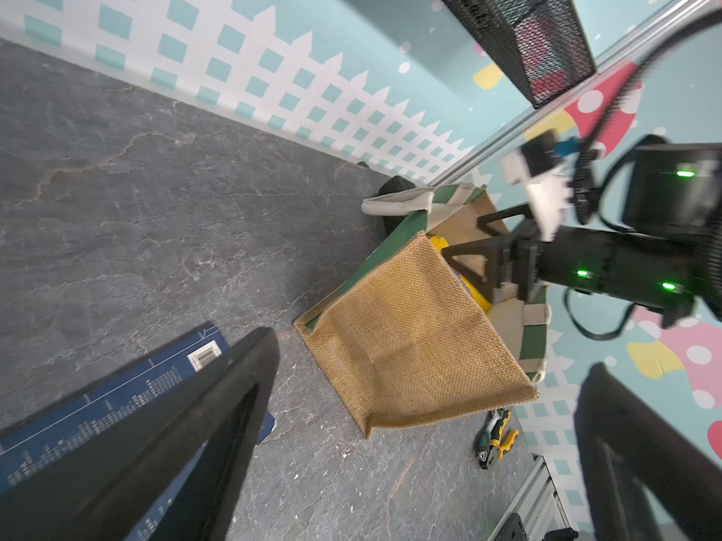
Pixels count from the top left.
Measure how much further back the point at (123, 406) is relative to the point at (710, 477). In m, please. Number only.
0.205
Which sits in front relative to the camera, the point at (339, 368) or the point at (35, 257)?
point at (35, 257)
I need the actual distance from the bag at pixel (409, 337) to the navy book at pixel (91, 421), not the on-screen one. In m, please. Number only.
0.280
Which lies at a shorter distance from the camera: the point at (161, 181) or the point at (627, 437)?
point at (627, 437)
